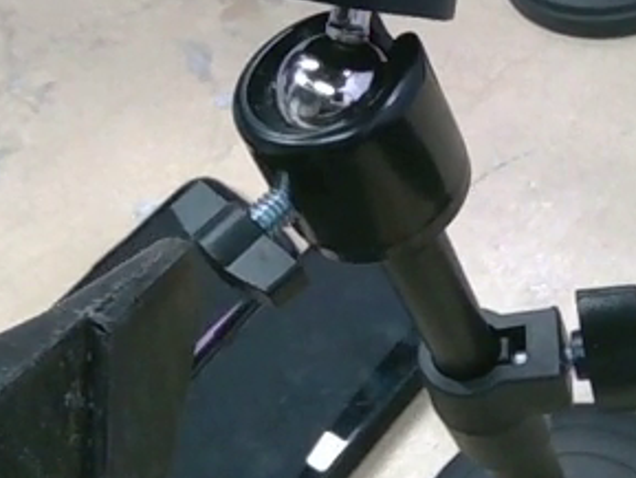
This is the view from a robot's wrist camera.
<question>Which one is more distant from the lens: the surface at (x=333, y=78) or the surface at (x=102, y=269)? Answer in a sentence.</question>
<answer>The surface at (x=102, y=269) is farther.</answer>
<question>Could you estimate how far the surface at (x=326, y=124) is from the camera (metres)? No need to be exact. Tell me briefly.</question>
<answer>Around 0.12 m.</answer>
<question>Quick one: depth of the surface at (x=124, y=357) (metres)? No need to be exact. Tell me briefly.</question>
<answer>Roughly 0.12 m from the viewpoint.</answer>
<question>Estimate the distance from the camera to the surface at (x=410, y=106). Give it in metres. No need to be exact. Tell me briefly.</question>
<answer>Maybe 0.12 m.</answer>
<question>So how far is the surface at (x=326, y=124) from the surface at (x=480, y=177) (metres)? No need to be exact. Answer in a sentence.</question>
<answer>That's roughly 0.27 m.</answer>
<question>Range to the surface at (x=251, y=382) (metres)? No need to be exact. Answer in a sentence.</question>
<answer>It's roughly 0.37 m from the lens.</answer>
<question>Does the surface at (x=480, y=177) lie beyond 0.8 m of the camera? Reply YES or NO.</question>
<answer>NO.</answer>
